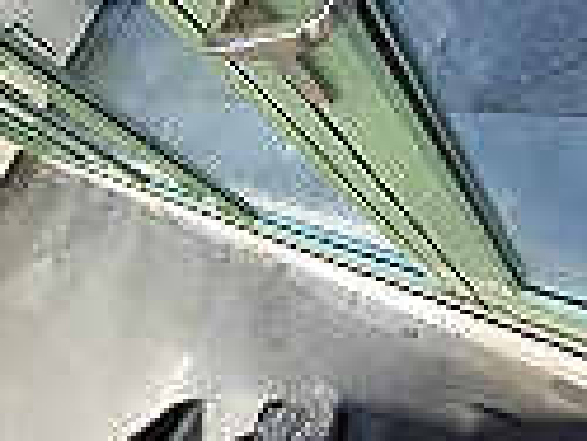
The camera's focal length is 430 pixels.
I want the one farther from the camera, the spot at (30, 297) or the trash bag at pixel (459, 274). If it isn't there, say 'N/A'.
N/A
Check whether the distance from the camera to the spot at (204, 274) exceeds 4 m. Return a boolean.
false
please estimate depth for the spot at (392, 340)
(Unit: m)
Looks like 1.22 m.
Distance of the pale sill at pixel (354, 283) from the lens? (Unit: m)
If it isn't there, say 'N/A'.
I'd estimate 1.37 m.
